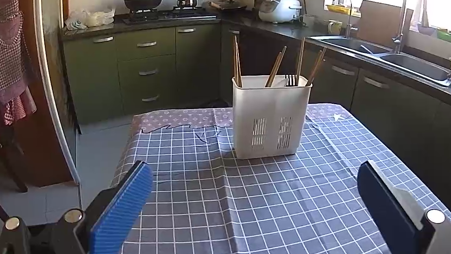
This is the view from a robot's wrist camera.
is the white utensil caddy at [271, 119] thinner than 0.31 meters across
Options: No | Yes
Yes
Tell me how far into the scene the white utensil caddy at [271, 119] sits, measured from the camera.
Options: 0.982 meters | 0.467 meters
0.467 meters
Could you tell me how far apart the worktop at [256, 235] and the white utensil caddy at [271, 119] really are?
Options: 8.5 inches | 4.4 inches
8.5 inches
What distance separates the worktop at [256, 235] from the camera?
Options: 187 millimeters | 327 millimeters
327 millimeters
